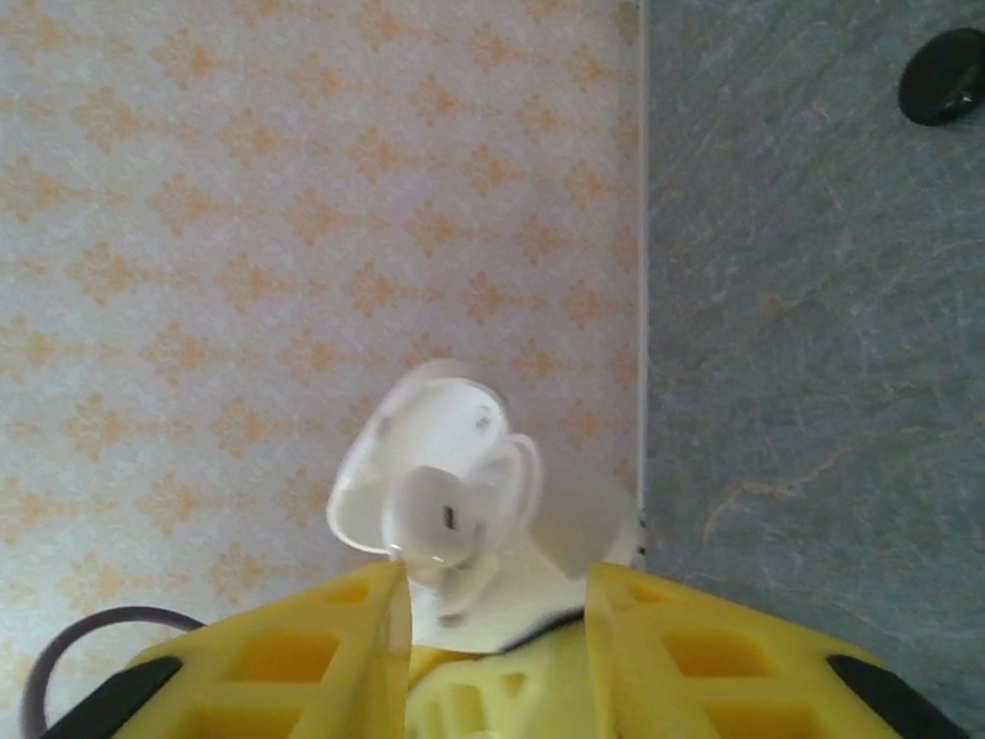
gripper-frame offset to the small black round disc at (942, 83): 246 mm right / 68 mm up / 298 mm forward
